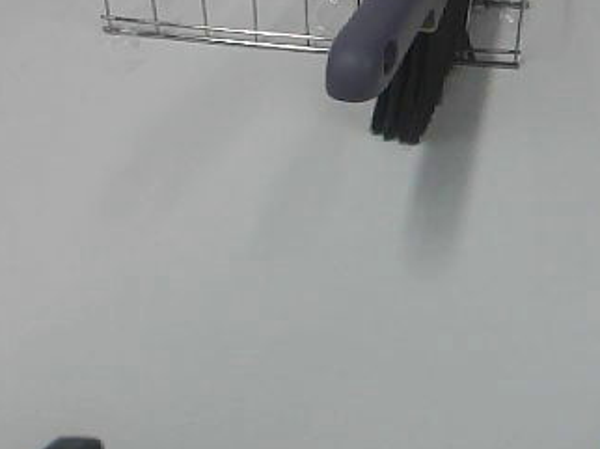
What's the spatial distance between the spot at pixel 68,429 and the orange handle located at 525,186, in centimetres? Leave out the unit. Not in the image.
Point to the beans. Beans not found.
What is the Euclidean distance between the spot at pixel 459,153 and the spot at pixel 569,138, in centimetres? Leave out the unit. 7.2
